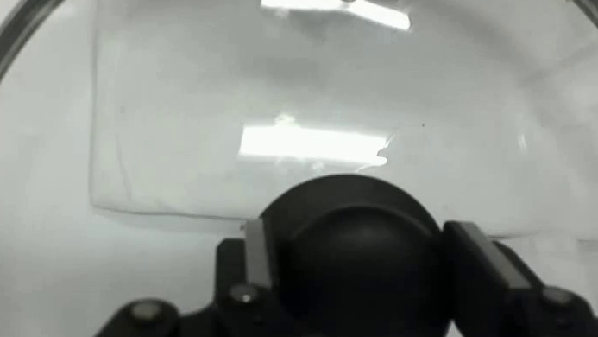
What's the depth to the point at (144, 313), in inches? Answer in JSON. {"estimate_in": 4.5}
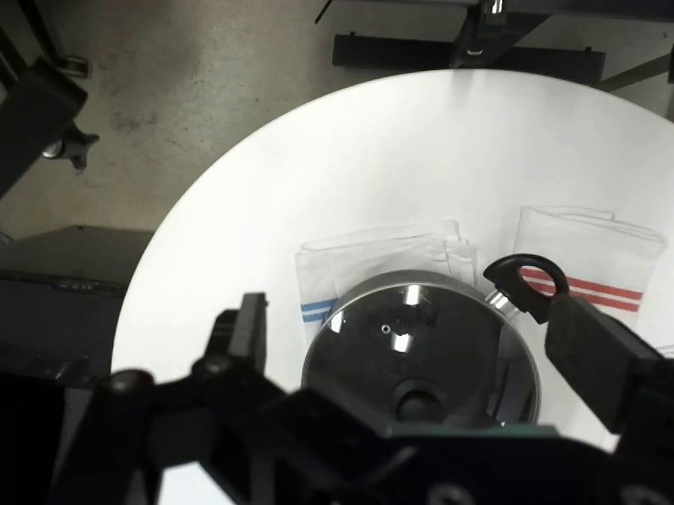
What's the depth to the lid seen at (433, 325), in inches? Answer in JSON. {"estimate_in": 21.5}
